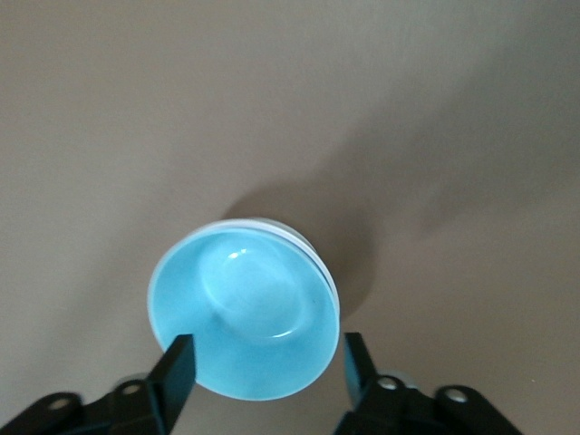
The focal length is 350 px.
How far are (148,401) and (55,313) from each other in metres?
0.245

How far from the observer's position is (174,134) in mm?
243

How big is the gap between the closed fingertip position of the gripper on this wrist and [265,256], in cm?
7.8

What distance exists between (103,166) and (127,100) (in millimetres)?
51

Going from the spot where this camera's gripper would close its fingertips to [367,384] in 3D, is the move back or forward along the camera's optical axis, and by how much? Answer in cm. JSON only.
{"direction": "back", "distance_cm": 5.0}

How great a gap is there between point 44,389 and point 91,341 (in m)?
0.078

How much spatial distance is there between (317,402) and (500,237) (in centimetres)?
18.2

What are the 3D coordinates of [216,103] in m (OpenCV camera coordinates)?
(-0.051, -0.077, 0.234)

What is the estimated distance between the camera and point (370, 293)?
0.829ft

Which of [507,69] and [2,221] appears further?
[2,221]

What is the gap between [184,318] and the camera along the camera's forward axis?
22.8cm

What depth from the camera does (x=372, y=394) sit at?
0.105m

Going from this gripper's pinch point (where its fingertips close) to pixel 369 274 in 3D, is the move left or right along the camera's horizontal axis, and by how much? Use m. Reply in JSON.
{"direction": "right", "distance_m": 0.065}

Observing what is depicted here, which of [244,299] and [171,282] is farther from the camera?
[244,299]

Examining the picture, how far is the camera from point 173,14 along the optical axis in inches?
8.80

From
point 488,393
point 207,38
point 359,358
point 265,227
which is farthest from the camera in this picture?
point 488,393

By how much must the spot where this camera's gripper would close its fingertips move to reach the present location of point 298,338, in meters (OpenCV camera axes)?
(0.015, 0.021, 0.072)

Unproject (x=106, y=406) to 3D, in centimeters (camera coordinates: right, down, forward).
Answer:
(-5.7, 5.8, 10.7)

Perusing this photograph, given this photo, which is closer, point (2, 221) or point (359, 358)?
point (359, 358)

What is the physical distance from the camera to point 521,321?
240 millimetres

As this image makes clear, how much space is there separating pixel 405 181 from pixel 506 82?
0.264 feet

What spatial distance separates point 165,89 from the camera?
0.776 feet

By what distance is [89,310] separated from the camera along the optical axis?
0.285 m

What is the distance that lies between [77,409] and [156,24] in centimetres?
22.2

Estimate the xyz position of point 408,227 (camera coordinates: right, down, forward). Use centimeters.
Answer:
(7.8, 0.5, 23.7)

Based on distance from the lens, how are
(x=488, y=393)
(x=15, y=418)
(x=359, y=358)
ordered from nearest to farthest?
(x=15, y=418), (x=359, y=358), (x=488, y=393)

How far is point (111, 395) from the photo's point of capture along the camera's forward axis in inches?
4.26
